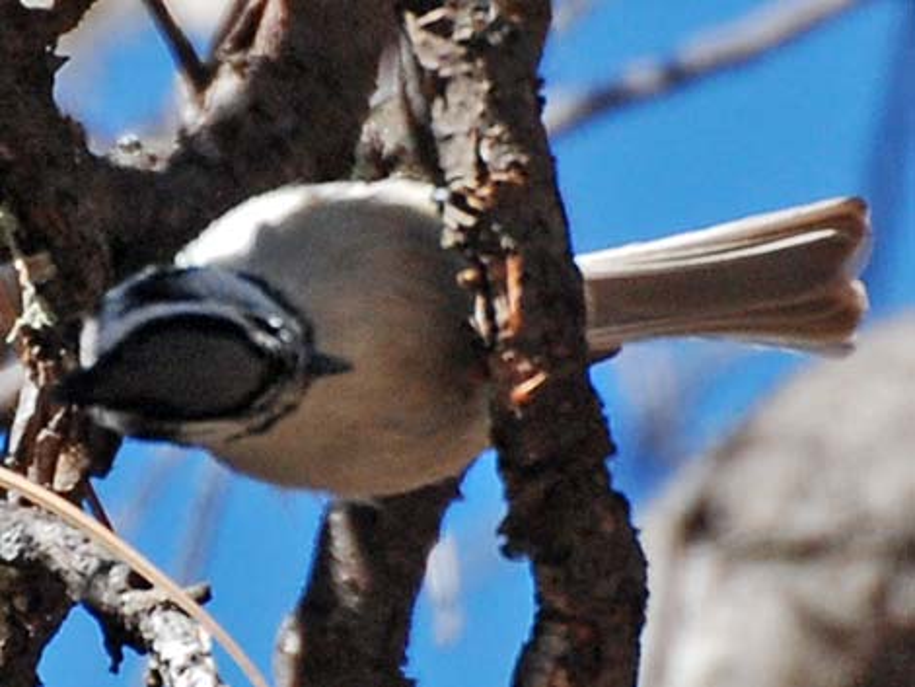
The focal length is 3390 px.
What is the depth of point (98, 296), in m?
0.48
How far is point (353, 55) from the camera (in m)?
0.55
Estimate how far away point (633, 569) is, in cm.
42.1
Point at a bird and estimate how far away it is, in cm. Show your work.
Location: (396, 337)
Edge pixels: (63, 378), (863, 261)
Size in pixels = √((863 - 63)² + (378 - 261)²) = 809 px
True size ≈ 12.3 cm
Depth = focal length · true size / size in pixels = 3390 · 12.3 / 809 = 51.5 cm
